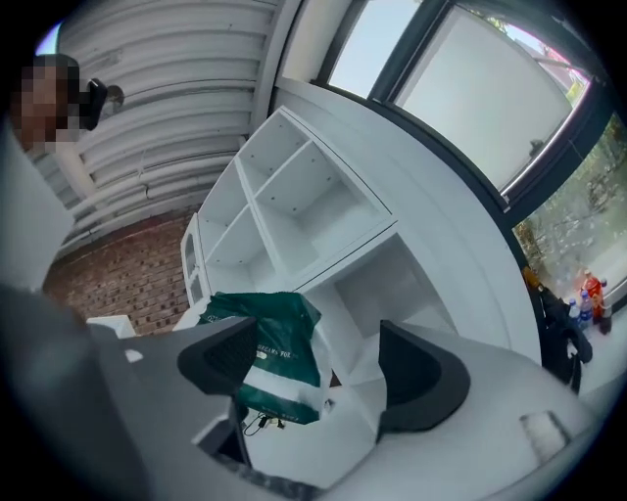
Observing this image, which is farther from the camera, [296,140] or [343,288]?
[296,140]

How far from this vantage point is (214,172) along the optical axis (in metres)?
1.092

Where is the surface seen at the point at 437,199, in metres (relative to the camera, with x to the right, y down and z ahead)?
(0.339, -0.135, 0.332)

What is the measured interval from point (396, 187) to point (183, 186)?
1517 mm

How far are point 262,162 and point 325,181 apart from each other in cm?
34.5

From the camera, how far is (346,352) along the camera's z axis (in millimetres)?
325

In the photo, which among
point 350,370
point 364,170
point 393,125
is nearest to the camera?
point 350,370

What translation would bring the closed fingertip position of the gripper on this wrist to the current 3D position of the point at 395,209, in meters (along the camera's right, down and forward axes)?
(0.158, -0.124, 0.149)

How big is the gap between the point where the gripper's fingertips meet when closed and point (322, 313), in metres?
0.276

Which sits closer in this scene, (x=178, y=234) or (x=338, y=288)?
(x=338, y=288)

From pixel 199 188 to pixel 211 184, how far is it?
11.6 cm

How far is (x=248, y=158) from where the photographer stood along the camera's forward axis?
57.1 cm

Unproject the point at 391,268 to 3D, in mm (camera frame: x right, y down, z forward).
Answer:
(244, 68, 442)

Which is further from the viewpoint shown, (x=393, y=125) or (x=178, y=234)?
(x=178, y=234)

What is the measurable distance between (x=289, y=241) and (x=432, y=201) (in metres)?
0.445

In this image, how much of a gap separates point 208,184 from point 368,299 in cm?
152.6

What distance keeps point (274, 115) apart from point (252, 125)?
97.2cm

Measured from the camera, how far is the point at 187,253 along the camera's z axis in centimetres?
68.9

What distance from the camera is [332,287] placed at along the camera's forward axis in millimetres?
511

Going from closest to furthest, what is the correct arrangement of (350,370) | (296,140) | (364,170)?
(350,370) → (364,170) → (296,140)

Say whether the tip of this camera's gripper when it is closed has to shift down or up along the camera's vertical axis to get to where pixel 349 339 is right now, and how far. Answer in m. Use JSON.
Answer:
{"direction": "down", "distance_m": 0.210}

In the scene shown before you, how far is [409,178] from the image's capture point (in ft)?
1.248

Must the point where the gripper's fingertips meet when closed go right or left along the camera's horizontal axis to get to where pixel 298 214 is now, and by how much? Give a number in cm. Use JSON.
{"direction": "left", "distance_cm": 6.6}

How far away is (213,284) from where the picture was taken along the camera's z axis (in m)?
0.560

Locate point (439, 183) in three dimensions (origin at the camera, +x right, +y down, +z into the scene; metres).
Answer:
(0.339, -0.176, 0.315)

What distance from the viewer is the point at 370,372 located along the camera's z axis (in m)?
0.254

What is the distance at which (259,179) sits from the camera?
56.7 centimetres
